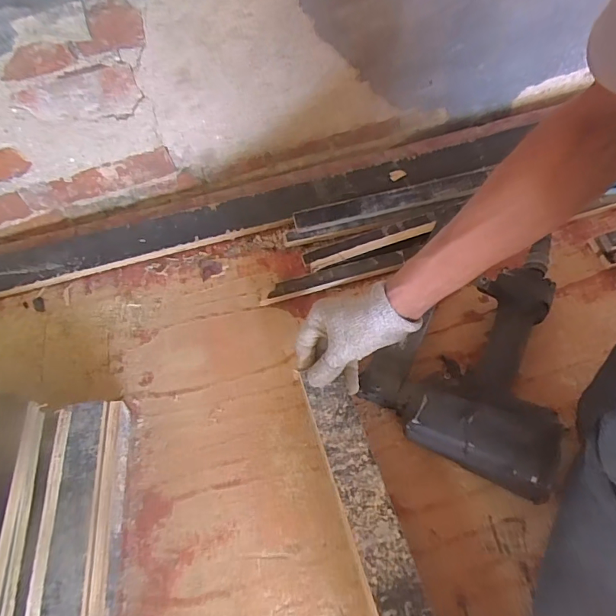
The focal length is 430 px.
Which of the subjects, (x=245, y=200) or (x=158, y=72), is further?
(x=245, y=200)

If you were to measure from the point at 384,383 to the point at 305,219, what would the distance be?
27.3cm

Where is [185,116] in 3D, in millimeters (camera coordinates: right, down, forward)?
(-176, -276, 624)

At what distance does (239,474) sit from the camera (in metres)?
0.50

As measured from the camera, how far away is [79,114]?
58.4cm

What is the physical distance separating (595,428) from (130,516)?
1.613 ft

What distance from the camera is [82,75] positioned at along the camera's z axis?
0.55m

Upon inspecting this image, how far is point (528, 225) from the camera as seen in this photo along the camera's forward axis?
402 millimetres

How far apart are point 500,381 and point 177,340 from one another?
41.1cm

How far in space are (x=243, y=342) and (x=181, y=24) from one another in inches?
15.71

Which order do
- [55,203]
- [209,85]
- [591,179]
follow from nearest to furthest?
[591,179] < [209,85] < [55,203]

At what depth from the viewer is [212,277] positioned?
2.117ft

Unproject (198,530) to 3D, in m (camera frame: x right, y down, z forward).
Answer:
(-0.121, 0.245, 0.478)

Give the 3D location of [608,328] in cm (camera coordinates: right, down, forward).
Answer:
(39.5, 2.7, 56.9)

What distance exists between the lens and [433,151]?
2.402ft

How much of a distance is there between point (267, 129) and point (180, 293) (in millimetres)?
294

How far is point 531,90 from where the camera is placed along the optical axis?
802mm

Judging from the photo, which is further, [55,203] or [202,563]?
[55,203]

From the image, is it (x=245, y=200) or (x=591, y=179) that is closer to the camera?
(x=591, y=179)

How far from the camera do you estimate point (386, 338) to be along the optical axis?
0.44 metres

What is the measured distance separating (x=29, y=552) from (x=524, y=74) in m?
0.98

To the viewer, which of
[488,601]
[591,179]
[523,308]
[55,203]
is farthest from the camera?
[55,203]

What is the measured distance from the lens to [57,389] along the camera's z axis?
56.6 centimetres
